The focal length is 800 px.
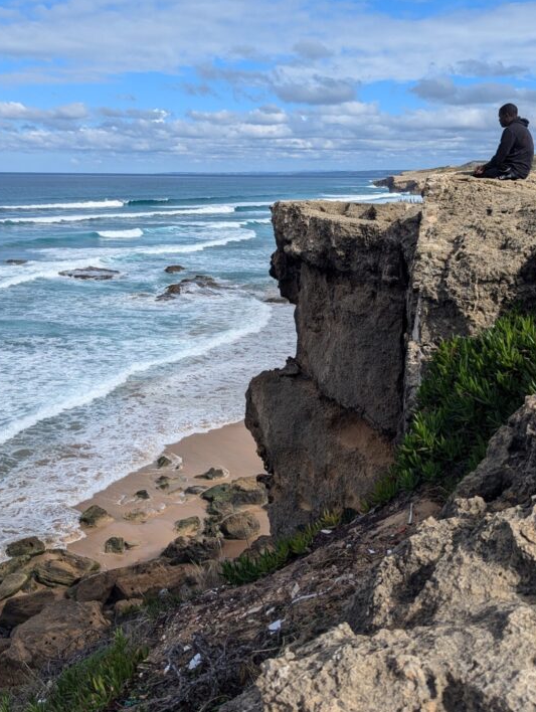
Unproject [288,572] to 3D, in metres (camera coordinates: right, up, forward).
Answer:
(0.13, -1.40, 5.28)

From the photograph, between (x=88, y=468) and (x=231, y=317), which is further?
(x=231, y=317)

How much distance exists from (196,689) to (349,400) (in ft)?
15.6

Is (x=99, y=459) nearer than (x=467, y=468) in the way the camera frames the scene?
No

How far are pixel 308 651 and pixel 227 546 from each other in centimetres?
942

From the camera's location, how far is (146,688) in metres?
4.05

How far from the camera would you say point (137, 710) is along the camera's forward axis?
369 cm

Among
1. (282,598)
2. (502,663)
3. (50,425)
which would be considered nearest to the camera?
(502,663)

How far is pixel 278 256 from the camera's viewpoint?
32.4 feet

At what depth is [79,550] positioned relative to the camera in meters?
11.9

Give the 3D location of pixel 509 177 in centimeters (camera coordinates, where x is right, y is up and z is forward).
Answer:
(266, 197, 882)

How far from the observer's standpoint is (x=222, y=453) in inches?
612

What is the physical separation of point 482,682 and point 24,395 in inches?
646

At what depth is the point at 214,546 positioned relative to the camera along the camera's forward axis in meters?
11.7

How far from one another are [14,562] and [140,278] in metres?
25.1

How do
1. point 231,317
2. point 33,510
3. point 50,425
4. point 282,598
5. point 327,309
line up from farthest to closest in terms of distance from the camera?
point 231,317, point 50,425, point 33,510, point 327,309, point 282,598

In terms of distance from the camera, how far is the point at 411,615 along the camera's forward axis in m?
3.07

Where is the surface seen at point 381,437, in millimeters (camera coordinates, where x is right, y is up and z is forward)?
(1122, -806, 8026)

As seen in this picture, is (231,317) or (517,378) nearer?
(517,378)

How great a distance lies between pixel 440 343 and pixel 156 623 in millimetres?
2861

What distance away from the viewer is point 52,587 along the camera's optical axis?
10962 mm

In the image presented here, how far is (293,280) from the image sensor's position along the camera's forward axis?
392 inches

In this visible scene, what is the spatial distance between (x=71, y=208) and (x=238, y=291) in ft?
167
